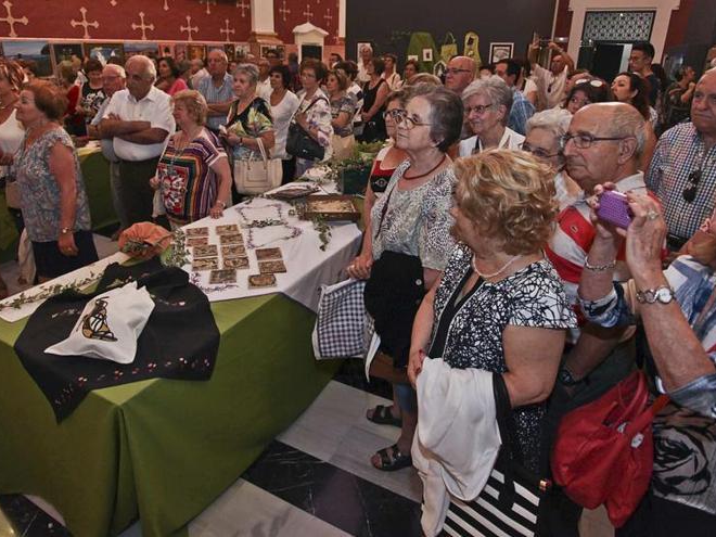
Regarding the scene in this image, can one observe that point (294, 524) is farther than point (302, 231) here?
No

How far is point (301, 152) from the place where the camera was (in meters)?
4.02

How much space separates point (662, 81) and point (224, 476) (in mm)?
6623

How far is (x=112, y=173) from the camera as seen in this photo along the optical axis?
416cm

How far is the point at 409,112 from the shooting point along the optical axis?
1.87 meters

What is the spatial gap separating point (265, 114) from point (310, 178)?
23.2 inches

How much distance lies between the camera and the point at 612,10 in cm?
1436

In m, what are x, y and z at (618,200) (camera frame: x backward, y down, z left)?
(-1.08, -0.15, -0.56)

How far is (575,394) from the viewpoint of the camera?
1.51 meters

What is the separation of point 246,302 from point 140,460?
711 millimetres

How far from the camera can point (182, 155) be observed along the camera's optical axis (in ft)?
9.18

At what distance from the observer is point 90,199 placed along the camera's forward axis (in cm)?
488

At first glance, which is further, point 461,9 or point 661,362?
point 461,9

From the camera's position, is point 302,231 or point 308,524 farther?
point 302,231

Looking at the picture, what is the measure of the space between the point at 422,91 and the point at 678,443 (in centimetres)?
142

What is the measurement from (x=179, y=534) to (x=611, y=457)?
5.15ft

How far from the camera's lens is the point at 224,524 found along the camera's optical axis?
2.00m

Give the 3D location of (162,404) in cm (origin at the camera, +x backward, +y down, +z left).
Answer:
(-159, 45, 66)

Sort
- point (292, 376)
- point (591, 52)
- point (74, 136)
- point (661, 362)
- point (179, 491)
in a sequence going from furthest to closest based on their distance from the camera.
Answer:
1. point (591, 52)
2. point (74, 136)
3. point (292, 376)
4. point (179, 491)
5. point (661, 362)

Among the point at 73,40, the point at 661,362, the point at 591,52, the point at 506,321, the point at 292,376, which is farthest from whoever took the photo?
the point at 591,52

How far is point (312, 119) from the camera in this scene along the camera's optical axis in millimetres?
4020

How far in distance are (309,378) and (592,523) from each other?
4.69ft

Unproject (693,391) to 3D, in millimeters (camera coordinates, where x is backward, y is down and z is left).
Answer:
(-989, 240, -655)
